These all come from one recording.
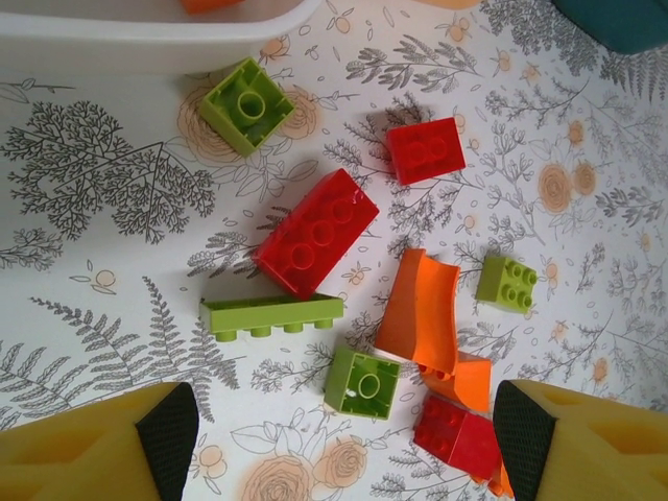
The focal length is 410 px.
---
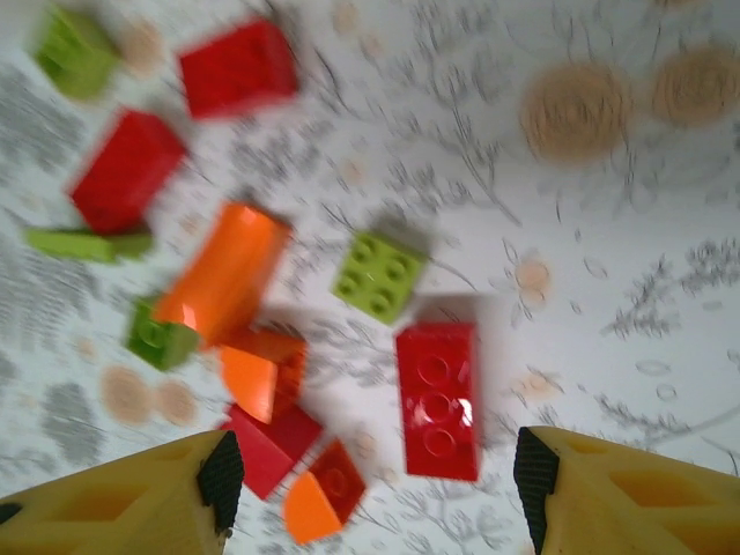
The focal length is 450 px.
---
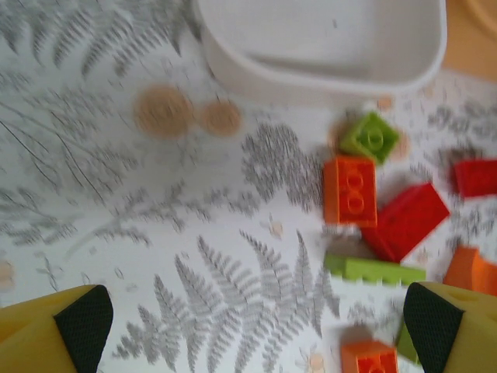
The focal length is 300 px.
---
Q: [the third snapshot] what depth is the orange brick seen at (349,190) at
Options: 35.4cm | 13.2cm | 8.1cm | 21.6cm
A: 21.6cm
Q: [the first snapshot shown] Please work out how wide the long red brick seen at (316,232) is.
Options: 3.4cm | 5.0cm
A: 3.4cm
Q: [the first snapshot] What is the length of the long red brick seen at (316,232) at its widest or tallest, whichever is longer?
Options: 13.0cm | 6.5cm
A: 6.5cm
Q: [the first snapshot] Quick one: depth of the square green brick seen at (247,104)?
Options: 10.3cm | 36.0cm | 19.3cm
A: 19.3cm
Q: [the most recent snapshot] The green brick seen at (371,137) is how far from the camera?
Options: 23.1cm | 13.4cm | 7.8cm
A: 23.1cm
